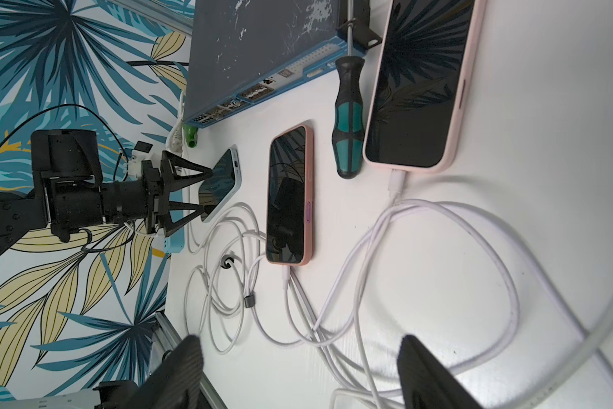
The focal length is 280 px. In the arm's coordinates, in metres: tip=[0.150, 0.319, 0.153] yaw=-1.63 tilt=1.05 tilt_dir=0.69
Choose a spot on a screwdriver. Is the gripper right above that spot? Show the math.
Screwdriver: pixel (347, 130)
Spot straight below the gripper: (463, 307)
Error right in the picture ≈ -0.068 m
Error up in the picture ≈ 0.133 m
Picture right, in the arm's axes = (cos(yaw), sin(yaw)) = (cos(-1.63), sin(-1.63)) = (-0.059, -0.998)
Picture up, in the arm's axes = (-sin(yaw), cos(yaw)) = (0.998, -0.059)
Move = error right × picture right + error up × picture up = -0.068 × (-0.059, -0.998) + 0.133 × (0.998, -0.059) = (0.137, 0.060) m
Target = tip + move = (0.150, 0.319) + (0.137, 0.060) = (0.287, 0.379) m
Distance to move = √(0.137² + 0.060²) = 0.150 m
Lined up (within 0.02 m)? 0.150 ≥ 0.02, so no
